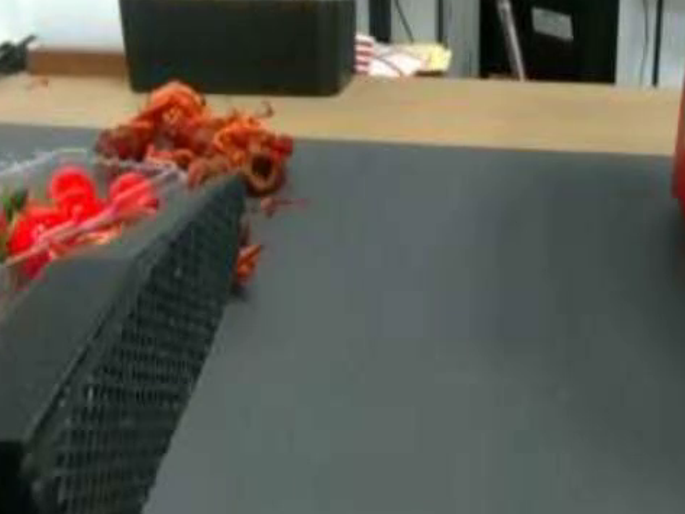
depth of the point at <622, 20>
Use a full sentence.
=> The point at <622, 20> appears at a camera distance of 252.2 cm.
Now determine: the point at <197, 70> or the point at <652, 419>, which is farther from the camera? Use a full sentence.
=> Looking at the point at <197, 70> and the point at <652, 419>, the one further back is the point at <197, 70>.
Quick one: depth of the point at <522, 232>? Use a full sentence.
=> The estimated depth of the point at <522, 232> from the camera is 43.6 cm.
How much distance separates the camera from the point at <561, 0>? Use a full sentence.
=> The photo places the point at <561, 0> at a depth of 253.1 cm.
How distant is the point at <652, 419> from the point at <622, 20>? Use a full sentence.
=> From the point at <622, 20> to the point at <652, 419> it is 254.2 cm.
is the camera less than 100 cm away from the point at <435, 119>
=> Yes.
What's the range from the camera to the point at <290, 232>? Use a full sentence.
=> The distance from the camera to the point at <290, 232> comes out to 46.4 cm.
